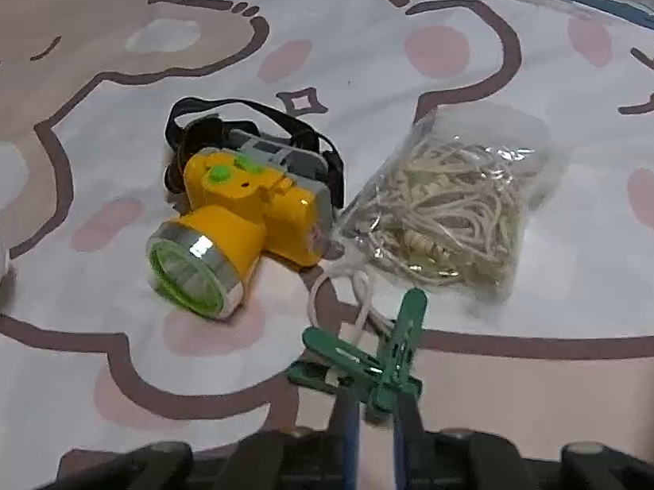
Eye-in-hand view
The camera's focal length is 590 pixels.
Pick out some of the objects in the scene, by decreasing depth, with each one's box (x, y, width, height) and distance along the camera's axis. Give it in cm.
clear plastic bag: [337, 103, 218, 193], 27.1 cm
yellow headlamp: [148, 141, 185, 178], 25.6 cm
green clothespin: [288, 288, 140, 132], 23.0 cm

